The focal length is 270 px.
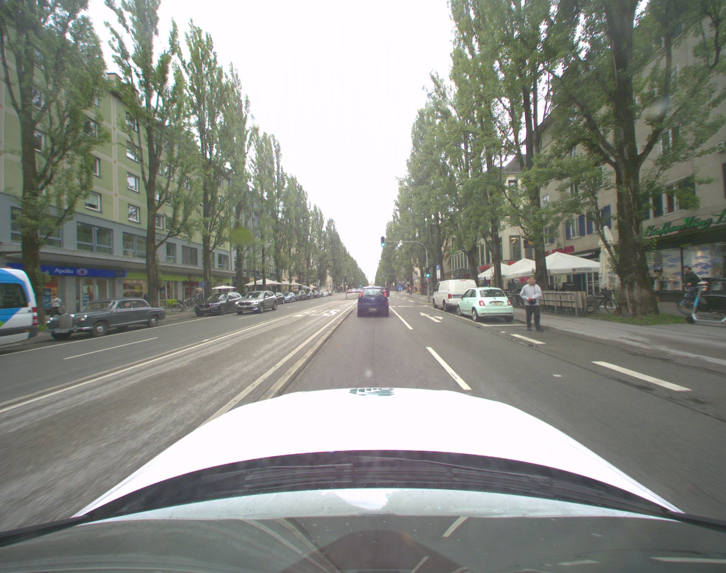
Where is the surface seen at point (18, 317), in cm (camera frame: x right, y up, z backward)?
(-1070, -100, -832)

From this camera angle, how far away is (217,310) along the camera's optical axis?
752 inches

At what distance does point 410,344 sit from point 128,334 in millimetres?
11885

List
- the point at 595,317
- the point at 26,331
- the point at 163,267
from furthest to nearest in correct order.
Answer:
1. the point at 163,267
2. the point at 595,317
3. the point at 26,331

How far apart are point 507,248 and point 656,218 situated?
18.0 metres

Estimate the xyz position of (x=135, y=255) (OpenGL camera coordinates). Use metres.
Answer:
(-21.71, 2.76, -25.40)

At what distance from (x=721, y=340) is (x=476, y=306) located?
20.8 ft

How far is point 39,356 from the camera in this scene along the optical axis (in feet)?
24.6

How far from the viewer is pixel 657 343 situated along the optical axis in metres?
6.48

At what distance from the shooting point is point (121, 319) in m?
11.8

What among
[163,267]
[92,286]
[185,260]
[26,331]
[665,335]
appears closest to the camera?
[665,335]

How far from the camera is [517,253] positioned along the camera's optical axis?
130 ft

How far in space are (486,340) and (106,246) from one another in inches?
1187

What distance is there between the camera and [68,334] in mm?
10785

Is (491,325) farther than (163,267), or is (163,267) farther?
(163,267)

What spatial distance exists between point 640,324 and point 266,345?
12.0m

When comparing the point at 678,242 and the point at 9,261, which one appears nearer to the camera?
the point at 678,242

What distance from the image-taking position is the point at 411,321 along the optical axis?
1244 cm

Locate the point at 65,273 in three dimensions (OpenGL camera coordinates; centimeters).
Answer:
(-2158, 82, -1940)

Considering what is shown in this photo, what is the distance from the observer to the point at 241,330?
964 cm

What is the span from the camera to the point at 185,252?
32225mm

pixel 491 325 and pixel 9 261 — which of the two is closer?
pixel 491 325

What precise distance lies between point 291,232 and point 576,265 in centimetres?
4896
